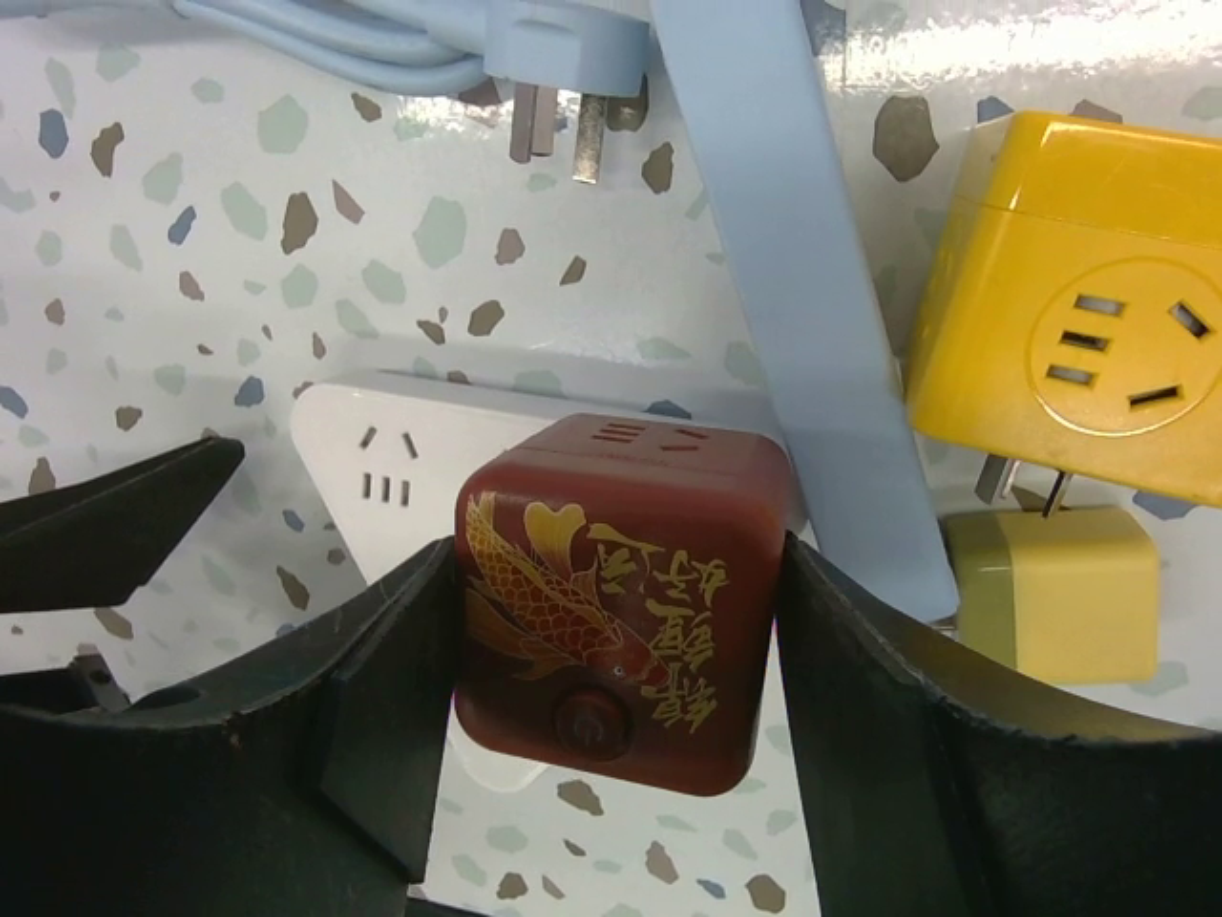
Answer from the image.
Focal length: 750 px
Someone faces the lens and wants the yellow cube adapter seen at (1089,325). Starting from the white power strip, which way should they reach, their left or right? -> left
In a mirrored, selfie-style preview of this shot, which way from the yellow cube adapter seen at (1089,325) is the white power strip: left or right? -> right
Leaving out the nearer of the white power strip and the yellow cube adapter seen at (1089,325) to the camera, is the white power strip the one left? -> yes
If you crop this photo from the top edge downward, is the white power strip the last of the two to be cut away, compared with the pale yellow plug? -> no
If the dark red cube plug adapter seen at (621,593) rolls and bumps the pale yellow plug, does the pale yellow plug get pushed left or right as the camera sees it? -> right
